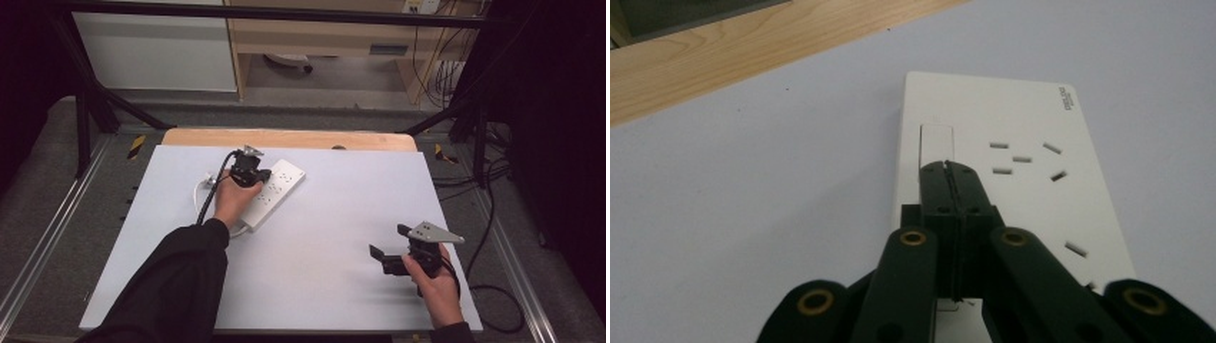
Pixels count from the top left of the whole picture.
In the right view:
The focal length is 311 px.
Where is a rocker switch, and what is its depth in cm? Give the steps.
Pixel: (936, 141)
Edge pixels: (919, 145), (954, 145)
Size in pixels = 954 − 919 = 35 px
Actual size ≈ 1.5 cm
Distance from the camera = focal length × actual size ÷ size in pixels = 311 × 1.5 ÷ 35 = 13.3 cm
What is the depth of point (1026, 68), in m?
0.20
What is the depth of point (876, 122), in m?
0.17
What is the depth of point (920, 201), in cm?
8.5
